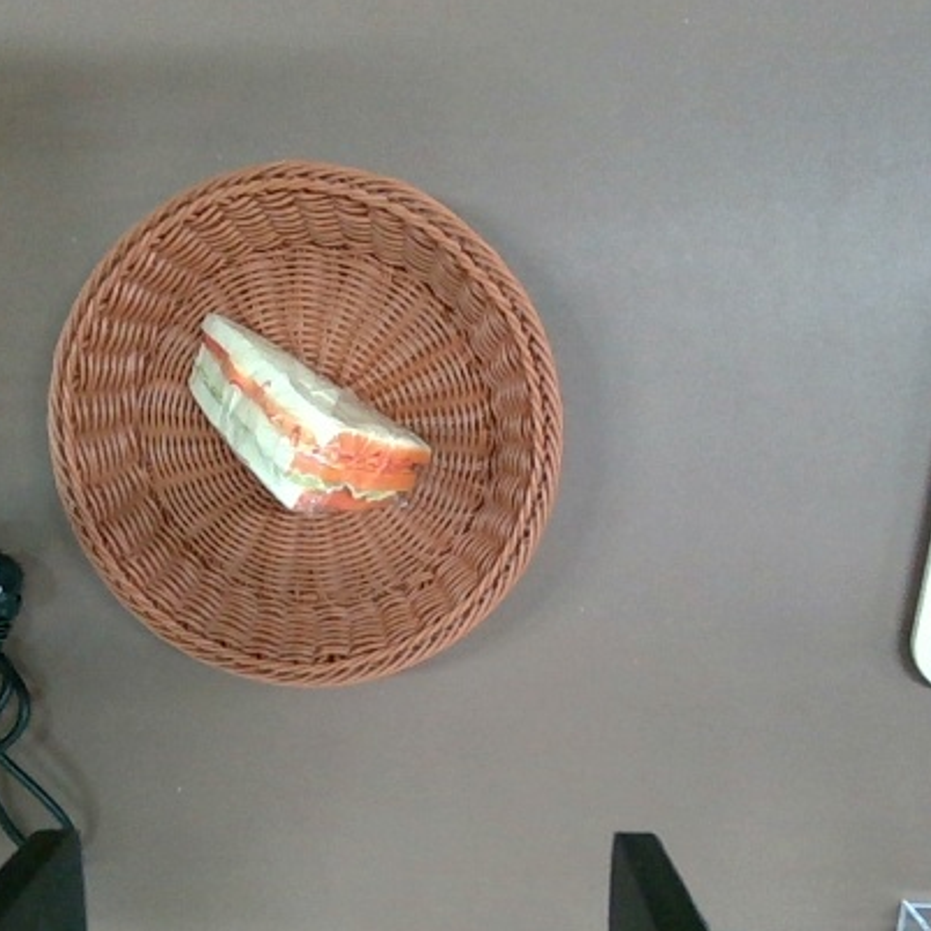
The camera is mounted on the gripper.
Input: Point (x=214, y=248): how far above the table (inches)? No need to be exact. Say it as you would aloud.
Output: One inch.
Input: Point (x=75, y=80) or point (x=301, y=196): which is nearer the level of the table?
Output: Point (x=75, y=80).
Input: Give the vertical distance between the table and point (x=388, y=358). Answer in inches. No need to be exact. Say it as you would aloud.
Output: One inch.
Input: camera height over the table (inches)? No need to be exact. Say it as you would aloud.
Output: Twenty-two inches.
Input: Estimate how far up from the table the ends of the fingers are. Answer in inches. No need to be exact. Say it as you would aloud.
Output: Sixteen inches.
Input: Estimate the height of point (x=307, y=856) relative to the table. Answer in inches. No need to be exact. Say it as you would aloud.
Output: Zero inches.
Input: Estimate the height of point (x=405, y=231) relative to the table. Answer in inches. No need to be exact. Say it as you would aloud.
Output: Two inches.
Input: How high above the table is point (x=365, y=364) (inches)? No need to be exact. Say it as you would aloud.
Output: One inch.
